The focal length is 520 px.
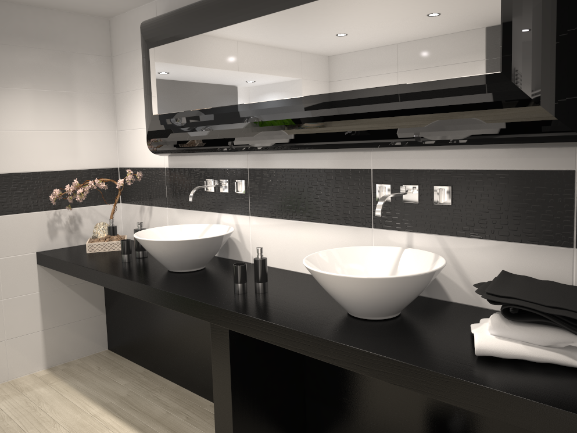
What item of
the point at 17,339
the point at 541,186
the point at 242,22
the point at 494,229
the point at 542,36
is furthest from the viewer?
the point at 17,339

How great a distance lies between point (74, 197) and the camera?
376 centimetres

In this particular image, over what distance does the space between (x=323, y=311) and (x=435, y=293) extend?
1.66ft

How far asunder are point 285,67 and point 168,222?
1.68 m

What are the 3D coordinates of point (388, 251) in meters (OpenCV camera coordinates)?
(0.44, 0.15, 2.29)

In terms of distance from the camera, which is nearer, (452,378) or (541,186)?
(452,378)

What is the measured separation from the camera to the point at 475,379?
147 centimetres

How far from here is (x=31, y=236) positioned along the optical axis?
11.7ft

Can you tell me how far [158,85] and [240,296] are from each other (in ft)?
4.73

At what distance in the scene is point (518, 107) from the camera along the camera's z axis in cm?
167

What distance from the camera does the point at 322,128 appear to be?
2261 millimetres

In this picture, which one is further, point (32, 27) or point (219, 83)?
point (32, 27)

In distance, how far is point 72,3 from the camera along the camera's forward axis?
3428mm

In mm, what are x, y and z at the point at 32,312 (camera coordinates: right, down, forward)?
(-1779, 666, 3618)

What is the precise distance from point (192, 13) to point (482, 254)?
1.96 metres

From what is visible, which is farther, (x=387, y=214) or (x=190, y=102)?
(x=190, y=102)

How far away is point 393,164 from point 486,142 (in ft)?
1.65

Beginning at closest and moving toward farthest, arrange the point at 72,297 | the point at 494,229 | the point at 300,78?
1. the point at 494,229
2. the point at 300,78
3. the point at 72,297

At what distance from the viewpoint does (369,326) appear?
191 cm

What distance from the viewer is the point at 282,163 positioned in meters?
2.77

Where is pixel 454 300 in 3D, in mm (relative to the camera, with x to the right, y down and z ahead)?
(697, 351, 2171)

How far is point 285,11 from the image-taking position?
229cm

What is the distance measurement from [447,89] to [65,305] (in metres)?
3.14
